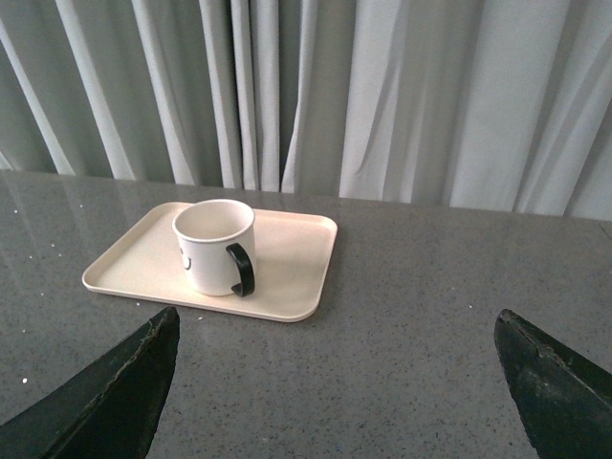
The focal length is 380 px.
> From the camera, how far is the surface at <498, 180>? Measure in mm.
about 592 millimeters
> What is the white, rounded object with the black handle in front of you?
A mug.
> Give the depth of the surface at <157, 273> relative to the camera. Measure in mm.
about 503 millimeters
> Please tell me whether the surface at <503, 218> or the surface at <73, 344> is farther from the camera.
the surface at <503, 218>
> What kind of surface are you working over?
It is a flat, dark grey surface with small light speckles.
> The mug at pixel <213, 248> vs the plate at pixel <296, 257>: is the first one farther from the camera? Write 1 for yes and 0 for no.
0
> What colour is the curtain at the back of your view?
The curtain is a pale grey.
